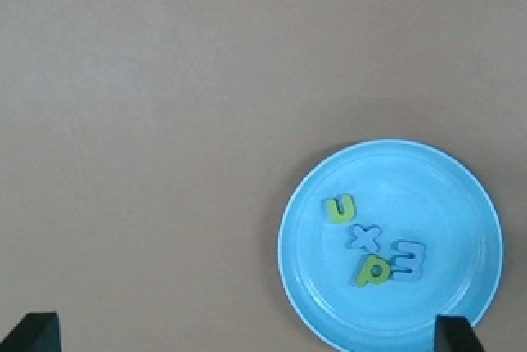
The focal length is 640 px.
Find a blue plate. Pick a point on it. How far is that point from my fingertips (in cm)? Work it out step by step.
Where the fingertips would meet: at (246, 351), depth ≈ 16.4 cm
Blue plate: at (388, 236), depth ≈ 58.8 cm
Ahead = object depth - fingertip depth = 58.8 - 16.4 = 42.4 cm
Right of the fingertips ≈ 10.5 cm
Down from the fingertips ≈ 5.3 cm
Total distance = √(ahead² + right² + down²) = √(42.4² + 10.5² + 5.3²) = 44.0 cm
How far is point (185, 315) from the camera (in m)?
0.597
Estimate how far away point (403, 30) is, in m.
0.591
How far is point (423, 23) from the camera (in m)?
0.590
